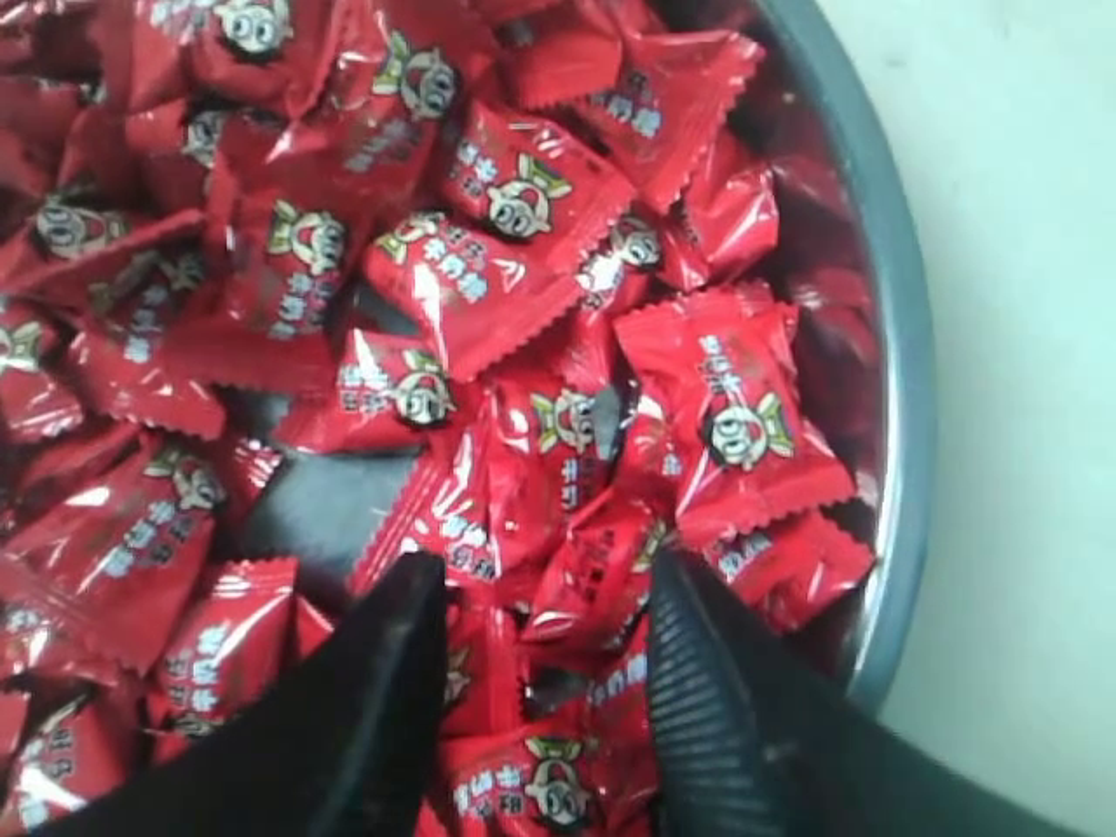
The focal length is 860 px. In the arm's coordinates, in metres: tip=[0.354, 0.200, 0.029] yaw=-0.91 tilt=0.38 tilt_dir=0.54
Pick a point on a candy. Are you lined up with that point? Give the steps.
Candy: at (593, 585)
Spot straight below the gripper: (542, 573)
Offset right in the picture ≈ 0.009 m
Offset up in the picture ≈ -0.002 m
Picture right, in the arm's axes = (cos(yaw), sin(yaw)) = (cos(-0.91), sin(-0.91)) = (0.614, -0.790)
Picture up, in the arm's axes = (-sin(yaw), cos(yaw)) = (0.790, 0.614)
Move = offset right · picture right + offset up · picture up = 0.009 · (0.614, -0.790) + (-0.002) · (0.790, 0.614) = (0.004, -0.008) m
New position = tip + move = (0.354, 0.200) + (0.004, -0.008) = (0.358, 0.192) m
Distance to move = √(0.004² + (-0.008)²) = 0.009 m
Lined up (within 0.02 m)? 0.009 < 0.02, so yes
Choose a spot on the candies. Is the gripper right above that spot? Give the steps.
Candies: at (508, 210)
Spot straight below the gripper: (542, 573)
Offset right in the picture ≈ -0.007 m
Offset up in the picture ≈ 0.063 m
Picture right, in the arm's axes = (cos(yaw), sin(yaw)) = (cos(-0.91), sin(-0.91)) = (0.614, -0.790)
Picture up, in the arm's axes = (-sin(yaw), cos(yaw)) = (0.790, 0.614)
Move = offset right · picture right + offset up · picture up = -0.007 · (0.614, -0.790) + 0.063 · (0.790, 0.614) = (0.045, 0.044) m
New position = tip + move = (0.354, 0.200) + (0.045, 0.044) = (0.399, 0.244) m
Distance to move = √(0.045² + 0.044²) = 0.063 m
Lined up (within 0.02 m)? 0.063 ≥ 0.02, so no
